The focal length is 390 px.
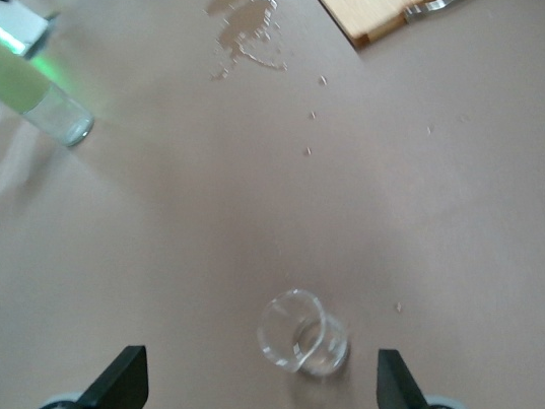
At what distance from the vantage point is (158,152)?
53.9cm

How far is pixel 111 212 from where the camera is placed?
52.0 centimetres

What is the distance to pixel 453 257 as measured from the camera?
0.285 meters

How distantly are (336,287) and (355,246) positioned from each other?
0.039 m

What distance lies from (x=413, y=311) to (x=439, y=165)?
128 millimetres

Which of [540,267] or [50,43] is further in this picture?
[50,43]

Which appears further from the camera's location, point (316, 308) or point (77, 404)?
point (316, 308)

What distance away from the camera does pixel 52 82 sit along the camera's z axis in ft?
2.074

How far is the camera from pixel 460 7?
1.360 feet

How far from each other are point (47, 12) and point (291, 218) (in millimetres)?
1204

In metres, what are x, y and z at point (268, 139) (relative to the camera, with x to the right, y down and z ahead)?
(-0.004, -0.074, 0.449)

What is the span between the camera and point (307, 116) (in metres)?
0.440

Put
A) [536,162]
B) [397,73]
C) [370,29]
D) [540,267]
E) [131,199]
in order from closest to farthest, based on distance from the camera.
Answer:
[540,267] < [536,162] < [397,73] < [370,29] < [131,199]

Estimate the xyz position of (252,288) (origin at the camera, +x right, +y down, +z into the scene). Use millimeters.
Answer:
(-18, 76, 355)

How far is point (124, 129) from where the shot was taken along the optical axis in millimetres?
615

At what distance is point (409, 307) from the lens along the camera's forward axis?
28.1cm

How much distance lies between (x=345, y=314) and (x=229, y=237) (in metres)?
0.149

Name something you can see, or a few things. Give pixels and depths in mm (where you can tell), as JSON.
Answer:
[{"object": "small clear glass", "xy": [301, 335]}, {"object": "green-sleeved bottle", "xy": [25, 84], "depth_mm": 591}]
